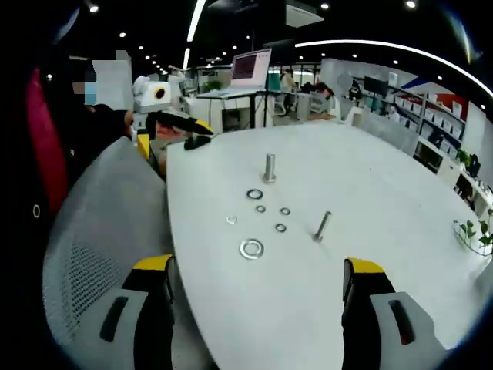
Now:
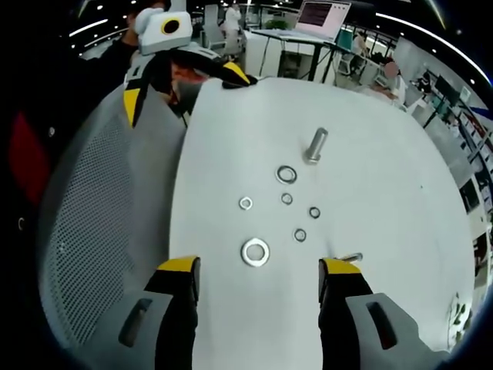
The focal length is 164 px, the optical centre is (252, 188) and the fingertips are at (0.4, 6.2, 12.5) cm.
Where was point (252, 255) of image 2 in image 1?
[250, 251]
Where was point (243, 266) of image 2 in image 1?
[246, 260]
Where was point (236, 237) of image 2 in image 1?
[233, 241]
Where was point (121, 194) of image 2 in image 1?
[123, 220]
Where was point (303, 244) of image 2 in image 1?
[285, 233]
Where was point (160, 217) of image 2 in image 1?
[162, 236]
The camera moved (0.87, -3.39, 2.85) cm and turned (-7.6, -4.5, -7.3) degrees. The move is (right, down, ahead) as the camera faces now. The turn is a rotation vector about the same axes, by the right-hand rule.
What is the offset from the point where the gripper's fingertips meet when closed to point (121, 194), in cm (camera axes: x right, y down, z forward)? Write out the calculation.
In image 1: (123, 220)
Lens distortion: too large to triangulate
Estimated depth: about 15.3 cm
Right of the camera: about -16.0 cm
Down from the camera: about 0.7 cm
From the fingertips = (right, down, depth) - fingertips = (-16.0, 0.7, 15.3) - (0.4, 6.2, 12.5) = (-16.4, -5.5, 2.8) cm
Is that point where the fingertips would close? no
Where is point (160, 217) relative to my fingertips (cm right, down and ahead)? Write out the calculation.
In image 1: (162, 236)
Lens distortion: noticeable, but triangulation still works here
Corrected for the turn = (162, 236) rotated by (7.6, 4.5, 7.3) degrees = (176, 202)
Shift in x = 176 - 160 = 16 px
Pixels from centre = 176 - 252 = -76 px
Depth = (focal length * move right - pixels from centre * move ahead) / shift = (164 * 0.87 - (-76) * 2.85) / 16 = (142.68 - (-216.6)) / 16 = 359.28 / 16 = 22.5 cm
Right of the camera: about -14.4 cm
Down from the camera: about 4.6 cm
From the fingertips = (right, down, depth) - fingertips = (-14.4, 4.6, 22.5) - (0.4, 6.2, 12.5) = (-14.8, -1.6, 10.0) cm
Is that point where the fingertips would close? no
